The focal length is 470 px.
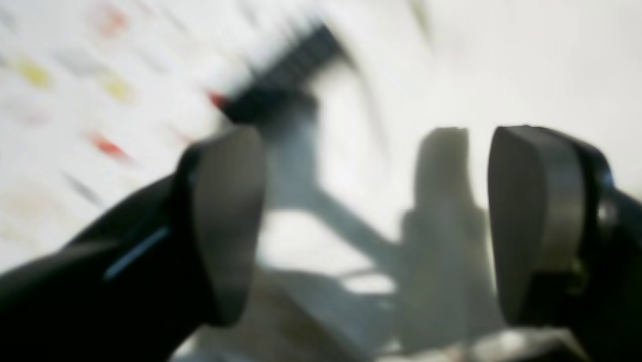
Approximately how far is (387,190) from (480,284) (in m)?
0.055

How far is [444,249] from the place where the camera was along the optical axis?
190 mm

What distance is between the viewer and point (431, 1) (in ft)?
0.641

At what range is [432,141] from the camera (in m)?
0.192

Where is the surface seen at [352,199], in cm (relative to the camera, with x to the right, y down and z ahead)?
(1.4, 0.8, 19.6)

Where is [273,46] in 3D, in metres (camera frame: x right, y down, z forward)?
(-0.019, -0.057, 0.204)

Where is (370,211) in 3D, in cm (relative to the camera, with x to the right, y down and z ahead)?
(2.1, 1.3, 19.5)

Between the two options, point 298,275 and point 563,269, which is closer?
point 563,269

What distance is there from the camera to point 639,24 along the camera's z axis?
181 millimetres

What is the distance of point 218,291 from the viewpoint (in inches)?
3.55

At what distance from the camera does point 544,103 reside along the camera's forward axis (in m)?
0.186

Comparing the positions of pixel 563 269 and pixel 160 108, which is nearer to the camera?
pixel 563 269

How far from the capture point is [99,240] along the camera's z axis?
7.6cm

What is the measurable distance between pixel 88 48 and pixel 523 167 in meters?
0.196

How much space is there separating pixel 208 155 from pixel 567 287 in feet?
0.223

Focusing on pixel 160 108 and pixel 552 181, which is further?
pixel 160 108

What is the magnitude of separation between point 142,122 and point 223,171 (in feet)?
0.427

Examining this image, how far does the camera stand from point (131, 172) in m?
0.210

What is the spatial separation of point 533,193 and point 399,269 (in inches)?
4.67

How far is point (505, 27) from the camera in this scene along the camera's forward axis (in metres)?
0.190

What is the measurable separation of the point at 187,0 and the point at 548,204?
0.185 m
